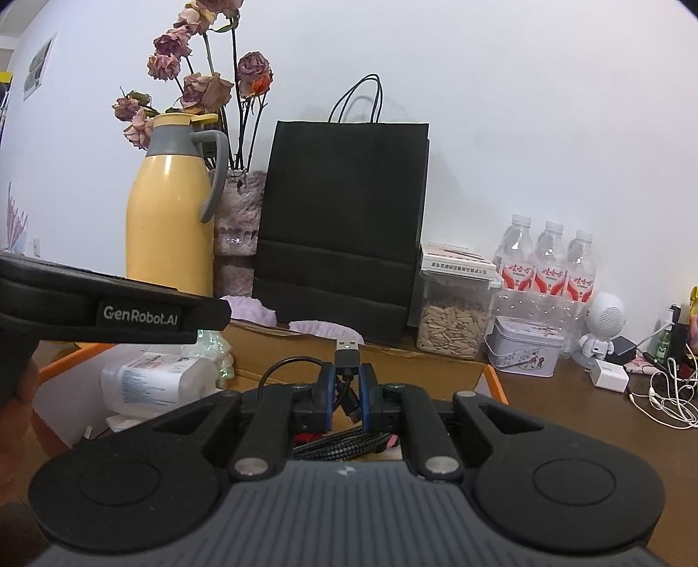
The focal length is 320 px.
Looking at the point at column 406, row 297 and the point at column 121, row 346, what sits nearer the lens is the point at column 121, row 346.
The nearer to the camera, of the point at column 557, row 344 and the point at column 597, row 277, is the point at column 557, row 344.
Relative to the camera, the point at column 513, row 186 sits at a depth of 47.8 centimetres.
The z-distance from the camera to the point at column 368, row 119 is 51.9 centimetres.
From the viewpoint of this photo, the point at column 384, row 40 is 47.1 centimetres away.
